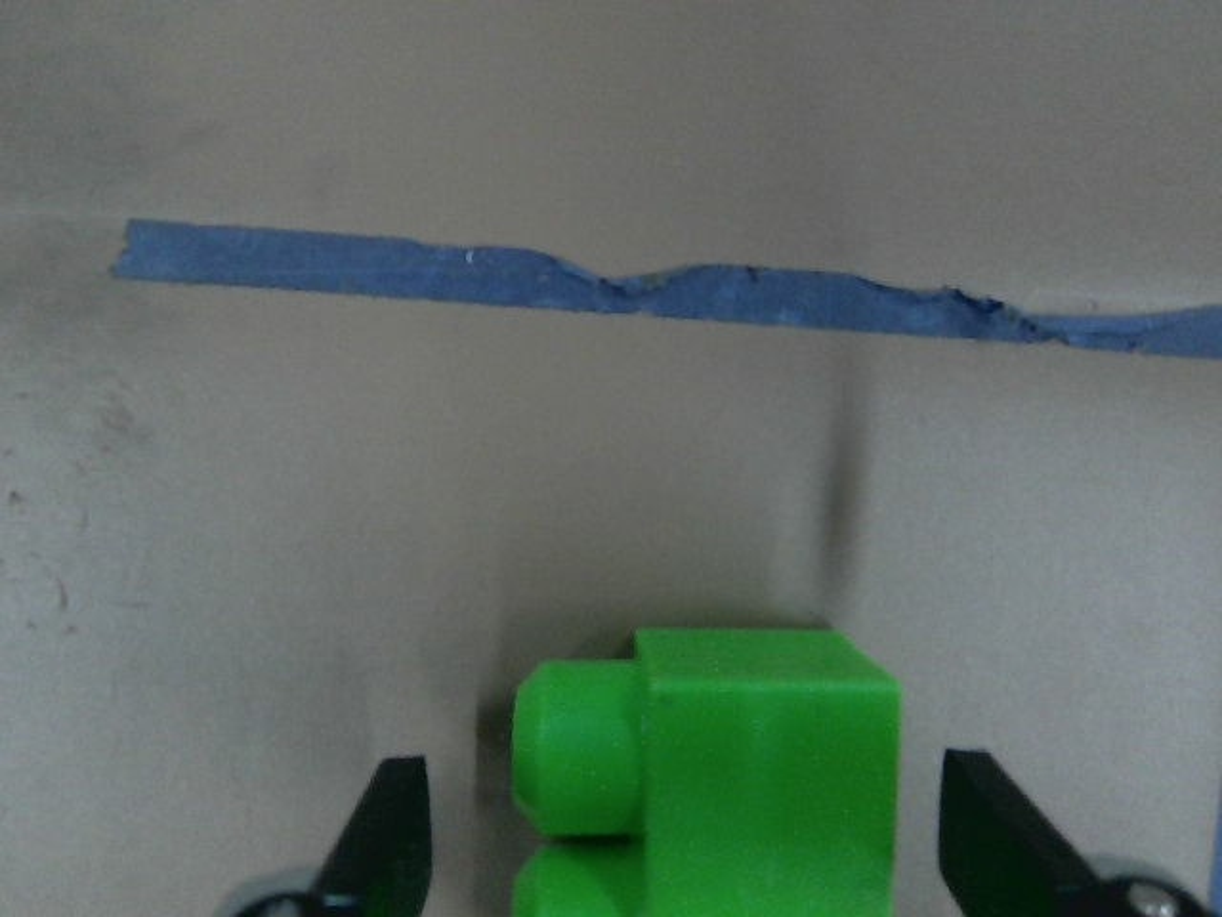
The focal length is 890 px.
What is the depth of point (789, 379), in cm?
15.9
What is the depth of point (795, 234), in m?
0.16
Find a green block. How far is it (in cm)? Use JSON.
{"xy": [728, 759], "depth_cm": 12.8}
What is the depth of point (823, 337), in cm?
15.9
